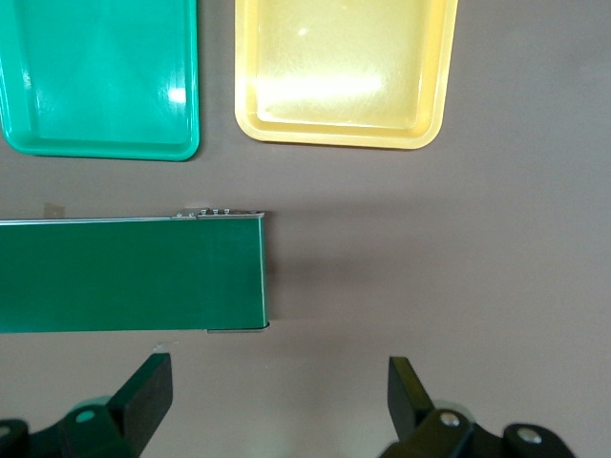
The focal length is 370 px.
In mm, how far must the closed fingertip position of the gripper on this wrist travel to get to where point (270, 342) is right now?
428

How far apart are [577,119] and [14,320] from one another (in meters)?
0.80

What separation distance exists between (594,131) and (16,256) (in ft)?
2.56

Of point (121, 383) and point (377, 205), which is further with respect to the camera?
point (121, 383)

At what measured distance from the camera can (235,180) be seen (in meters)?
0.51

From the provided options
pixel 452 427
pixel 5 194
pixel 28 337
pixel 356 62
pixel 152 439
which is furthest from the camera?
pixel 152 439

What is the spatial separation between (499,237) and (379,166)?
0.680 ft

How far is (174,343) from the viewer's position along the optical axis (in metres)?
0.57

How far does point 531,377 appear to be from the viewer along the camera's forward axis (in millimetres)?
592

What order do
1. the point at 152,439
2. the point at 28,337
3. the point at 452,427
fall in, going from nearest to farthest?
1. the point at 452,427
2. the point at 28,337
3. the point at 152,439

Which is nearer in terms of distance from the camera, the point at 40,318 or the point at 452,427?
the point at 452,427

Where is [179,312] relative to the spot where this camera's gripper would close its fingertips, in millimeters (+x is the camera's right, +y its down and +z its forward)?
(-159, 48, 321)

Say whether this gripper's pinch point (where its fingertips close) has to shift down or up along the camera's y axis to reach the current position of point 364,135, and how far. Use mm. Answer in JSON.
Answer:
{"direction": "up", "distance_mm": 184}

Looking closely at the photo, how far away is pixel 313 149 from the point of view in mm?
504

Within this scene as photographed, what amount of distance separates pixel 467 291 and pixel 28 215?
652mm

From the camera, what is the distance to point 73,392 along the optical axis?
59.3cm

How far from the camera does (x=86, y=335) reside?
56.9 centimetres

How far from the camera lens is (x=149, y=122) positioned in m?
0.49

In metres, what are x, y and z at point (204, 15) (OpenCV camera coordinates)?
(-0.131, -0.272, 0.463)

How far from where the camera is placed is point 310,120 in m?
0.50

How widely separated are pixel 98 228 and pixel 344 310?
355 millimetres

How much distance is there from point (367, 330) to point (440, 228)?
0.624ft

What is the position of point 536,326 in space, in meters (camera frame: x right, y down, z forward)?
(0.355, 0.150, 0.571)

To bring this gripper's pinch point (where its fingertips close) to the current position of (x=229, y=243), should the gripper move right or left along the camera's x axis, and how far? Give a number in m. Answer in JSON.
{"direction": "left", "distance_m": 0.088}

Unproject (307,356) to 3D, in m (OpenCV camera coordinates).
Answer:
(0.000, 0.198, 0.580)

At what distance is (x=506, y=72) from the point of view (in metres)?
0.48

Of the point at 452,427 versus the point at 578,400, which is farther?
the point at 578,400
